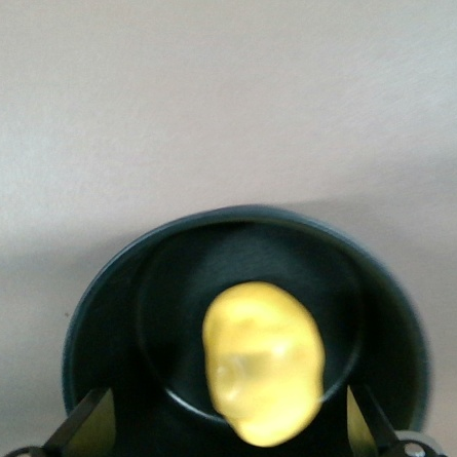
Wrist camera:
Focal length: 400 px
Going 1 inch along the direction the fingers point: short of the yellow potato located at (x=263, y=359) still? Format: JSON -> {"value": true}
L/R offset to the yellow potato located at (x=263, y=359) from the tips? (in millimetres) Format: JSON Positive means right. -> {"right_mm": 14}
